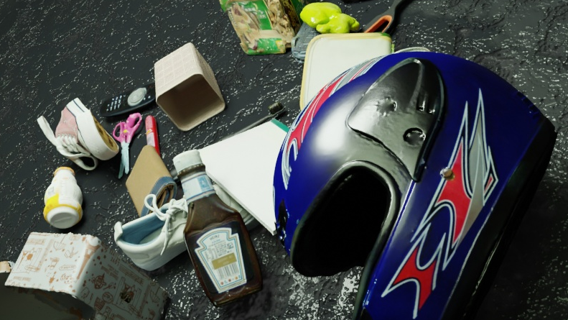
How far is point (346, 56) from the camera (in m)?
0.882
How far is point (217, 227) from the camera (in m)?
0.809
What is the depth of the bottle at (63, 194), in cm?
111.0
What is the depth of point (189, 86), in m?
1.056
